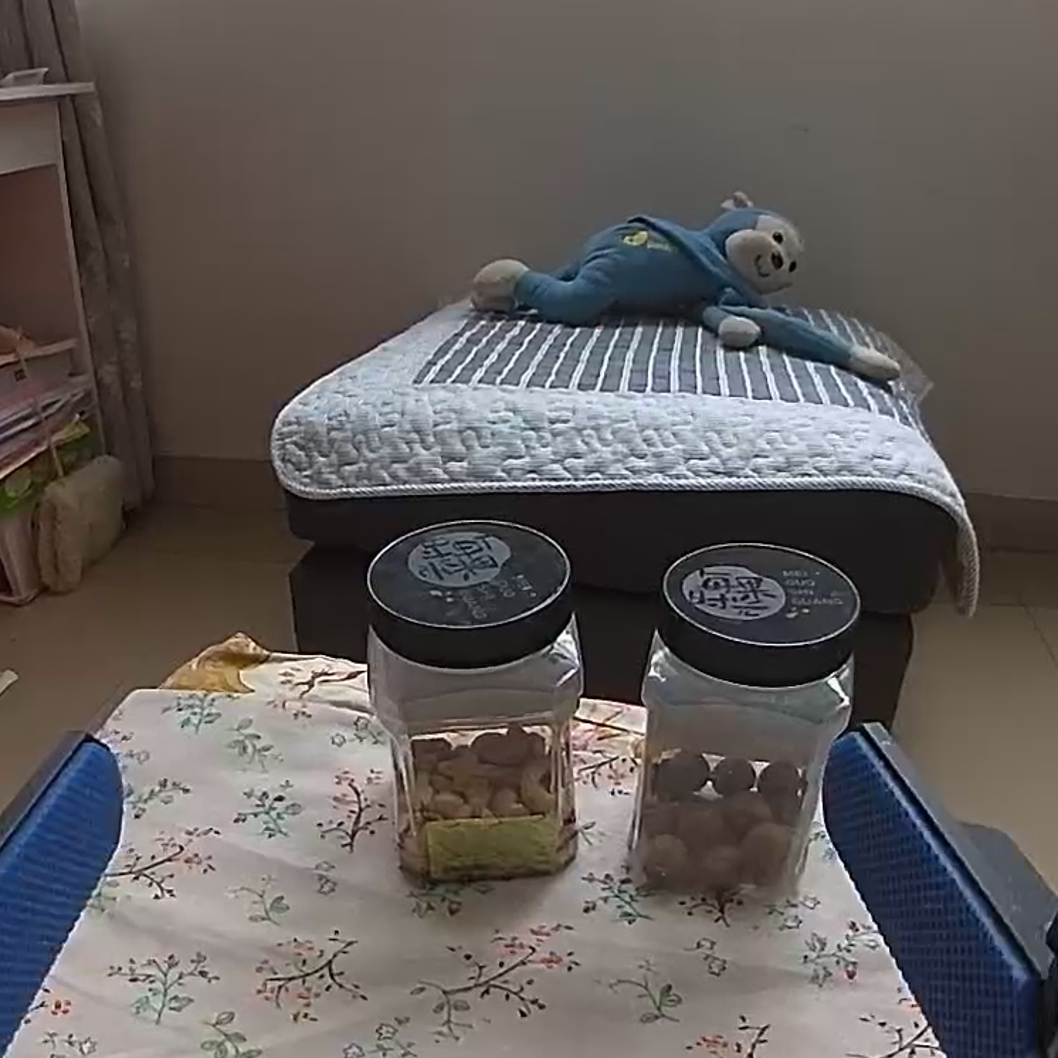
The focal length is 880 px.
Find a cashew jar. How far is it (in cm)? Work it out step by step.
Location: (482, 718)
Edges: (373, 707), (580, 694)
Span in pixels = sqrt((580 - 373)^2 + (707 - 694)^2) = 207 px
True span ≈ 9.1 cm
Depth = focal length * true span / span in pixels = 880 * 9.1 / 207 = 38.7 cm
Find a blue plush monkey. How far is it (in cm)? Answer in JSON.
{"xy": [655, 268], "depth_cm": 89.8}
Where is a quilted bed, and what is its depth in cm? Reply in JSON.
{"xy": [606, 426], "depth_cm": 66.9}
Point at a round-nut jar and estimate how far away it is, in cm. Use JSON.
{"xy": [739, 722], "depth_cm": 34.9}
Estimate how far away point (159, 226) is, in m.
1.288
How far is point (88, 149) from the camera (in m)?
1.180
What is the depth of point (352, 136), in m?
1.171
